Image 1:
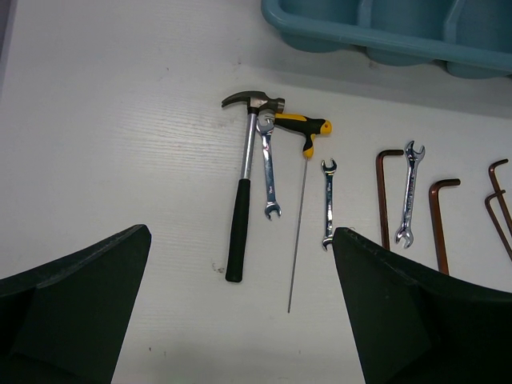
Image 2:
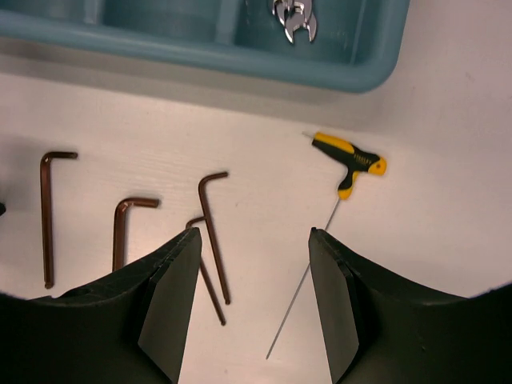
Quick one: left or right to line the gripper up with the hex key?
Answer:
left
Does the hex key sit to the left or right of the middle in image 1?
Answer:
right
